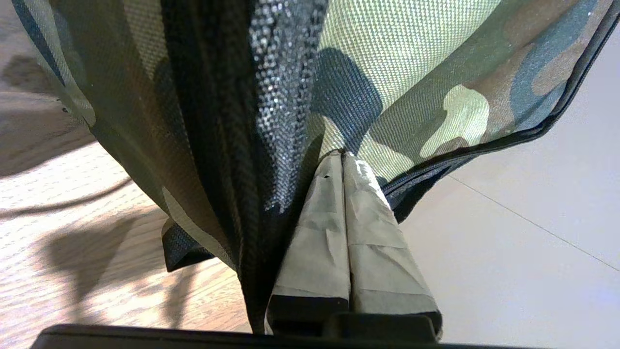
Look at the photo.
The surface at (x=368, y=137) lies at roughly 140 millimetres from the camera.
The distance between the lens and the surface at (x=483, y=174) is 703 millimetres.
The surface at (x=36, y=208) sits 202 millimetres from the camera.
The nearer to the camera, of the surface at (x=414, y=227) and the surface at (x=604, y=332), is the surface at (x=604, y=332).
